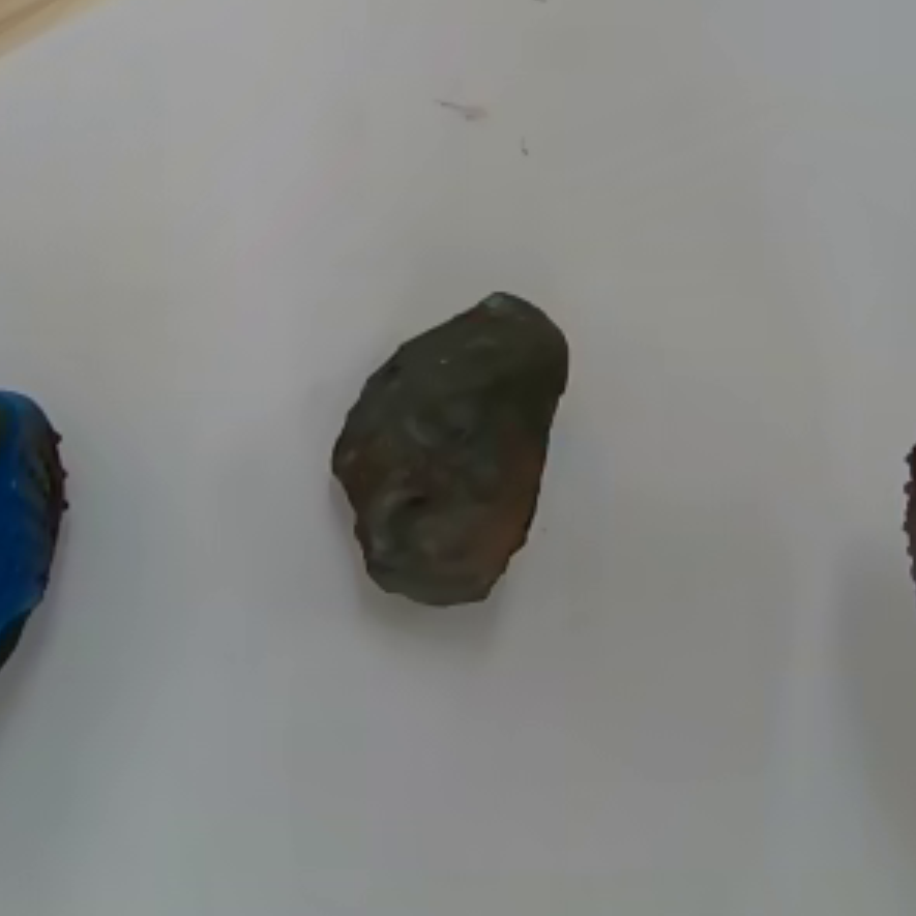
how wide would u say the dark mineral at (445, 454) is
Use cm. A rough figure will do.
About 2 cm.
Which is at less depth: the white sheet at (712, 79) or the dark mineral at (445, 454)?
The dark mineral.
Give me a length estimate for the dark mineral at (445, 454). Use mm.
About 28 mm.
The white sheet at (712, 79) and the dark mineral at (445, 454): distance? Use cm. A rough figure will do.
About 6 cm.
